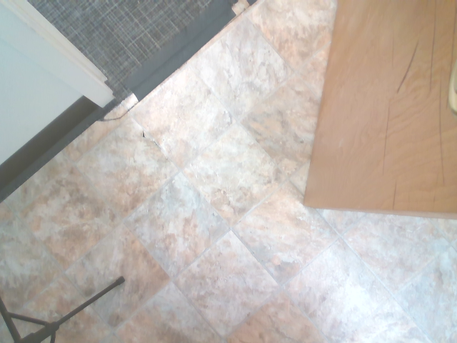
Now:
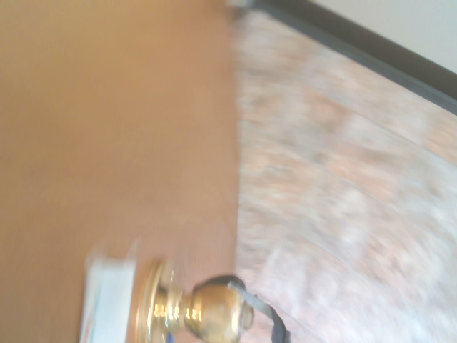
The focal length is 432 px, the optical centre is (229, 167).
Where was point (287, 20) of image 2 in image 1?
out of view
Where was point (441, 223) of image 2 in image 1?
out of view
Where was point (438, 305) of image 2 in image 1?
out of view
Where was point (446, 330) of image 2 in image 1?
out of view
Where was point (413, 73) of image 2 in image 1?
out of view
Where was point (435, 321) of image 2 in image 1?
out of view
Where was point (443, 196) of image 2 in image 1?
out of view
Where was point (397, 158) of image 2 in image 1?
out of view
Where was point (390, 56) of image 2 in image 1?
out of view
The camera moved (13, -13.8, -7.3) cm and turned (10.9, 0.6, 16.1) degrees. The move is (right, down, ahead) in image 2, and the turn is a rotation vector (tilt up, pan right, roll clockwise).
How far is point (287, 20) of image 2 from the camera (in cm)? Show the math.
Match in image 1: out of view, so can't triangulate
Depth by eye: about 134.0 cm
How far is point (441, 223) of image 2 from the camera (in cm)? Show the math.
Match in image 1: out of view, so can't triangulate
Depth by eye: about 119.3 cm
